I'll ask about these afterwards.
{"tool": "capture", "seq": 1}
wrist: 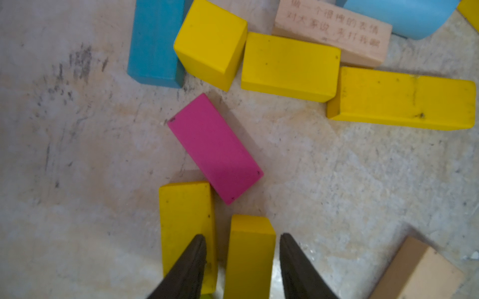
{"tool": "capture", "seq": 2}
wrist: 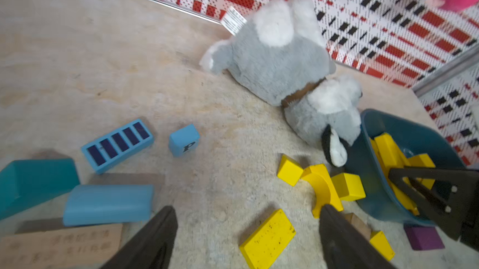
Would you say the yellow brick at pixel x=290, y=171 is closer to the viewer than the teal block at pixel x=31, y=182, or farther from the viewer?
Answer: farther
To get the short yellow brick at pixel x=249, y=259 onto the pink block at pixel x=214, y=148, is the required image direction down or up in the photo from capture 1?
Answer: up
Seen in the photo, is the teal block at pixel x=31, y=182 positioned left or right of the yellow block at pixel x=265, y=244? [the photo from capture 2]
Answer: left
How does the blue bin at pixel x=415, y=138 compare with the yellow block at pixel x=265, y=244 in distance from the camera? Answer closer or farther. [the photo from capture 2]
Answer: farther
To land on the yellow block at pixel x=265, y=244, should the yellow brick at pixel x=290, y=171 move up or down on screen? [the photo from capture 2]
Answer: down
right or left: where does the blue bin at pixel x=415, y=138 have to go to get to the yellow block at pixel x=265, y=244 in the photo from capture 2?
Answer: left
